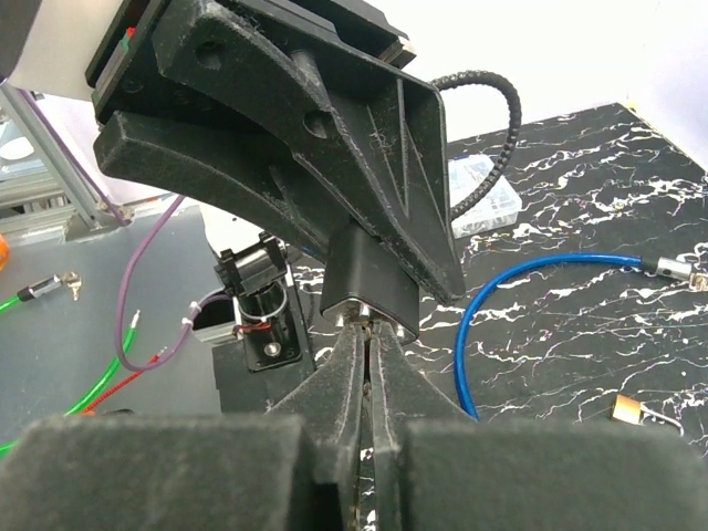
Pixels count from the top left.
From the lens, the point at (318, 292) is about 69 centimetres away.
Looking at the point at (266, 154) and the point at (624, 251), the camera sits closer to the point at (266, 154).
Looking through the camera, the point at (75, 212) is about 86 centimetres away.
The distance between the camera and the point at (653, 48) comes out to 85 centimetres.
Of the point at (302, 68) and the point at (548, 132), the more remote from the camera is the point at (548, 132).
